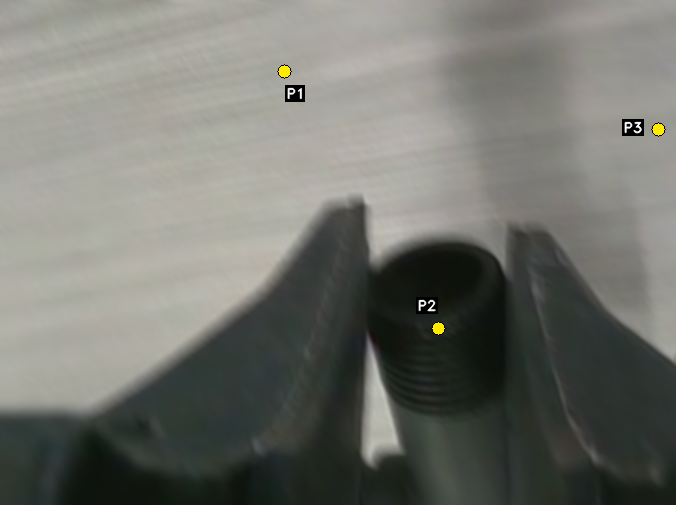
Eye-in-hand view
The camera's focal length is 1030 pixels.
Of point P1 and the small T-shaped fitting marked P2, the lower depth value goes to the small T-shaped fitting marked P2.
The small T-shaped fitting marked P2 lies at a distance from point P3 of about 85 millimetres.
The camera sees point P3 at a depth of 196 millimetres.
